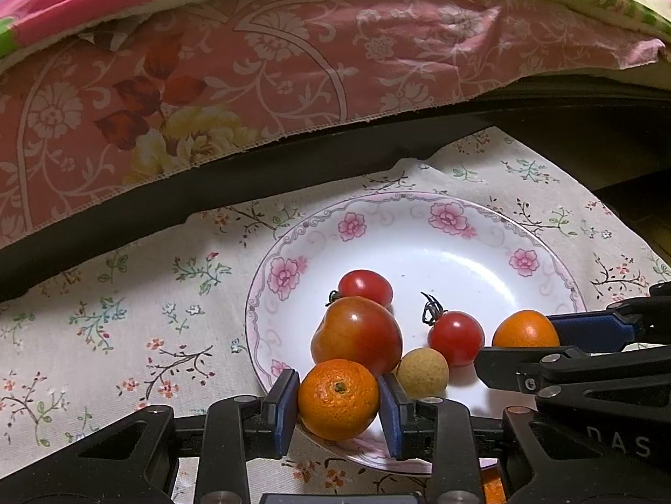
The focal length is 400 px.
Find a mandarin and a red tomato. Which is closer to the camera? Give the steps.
Mandarin: at (338, 395), depth ≈ 13.8 cm
Red tomato: at (359, 283), depth ≈ 21.7 cm
Depths: 13.8 < 21.7
Closer: mandarin
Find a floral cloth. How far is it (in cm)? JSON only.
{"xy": [144, 324], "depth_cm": 23.8}
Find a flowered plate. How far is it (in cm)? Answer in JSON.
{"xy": [449, 249], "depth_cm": 25.9}
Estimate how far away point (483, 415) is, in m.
0.186
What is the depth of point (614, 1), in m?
0.317
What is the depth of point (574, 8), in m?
0.323
